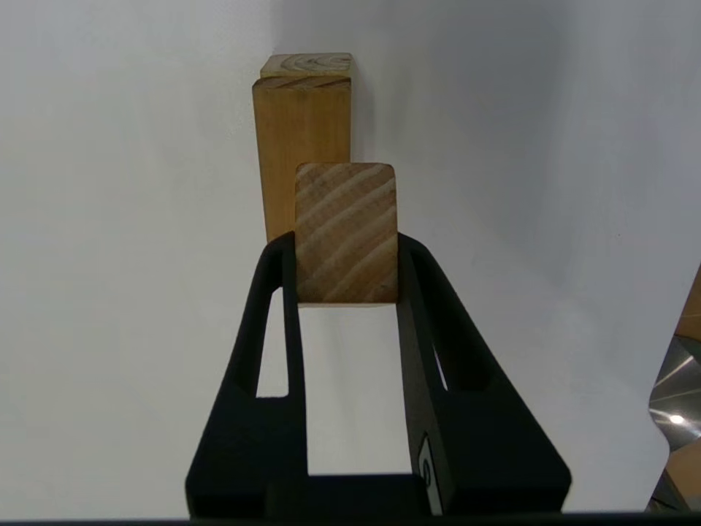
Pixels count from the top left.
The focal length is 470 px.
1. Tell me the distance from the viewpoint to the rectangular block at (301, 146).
14.6 cm
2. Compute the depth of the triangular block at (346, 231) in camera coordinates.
11.4 cm
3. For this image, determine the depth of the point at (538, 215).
21.4 cm
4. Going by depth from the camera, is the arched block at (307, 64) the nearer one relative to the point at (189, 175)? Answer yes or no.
yes
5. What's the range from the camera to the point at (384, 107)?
18.7 cm
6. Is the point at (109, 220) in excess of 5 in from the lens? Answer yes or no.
yes
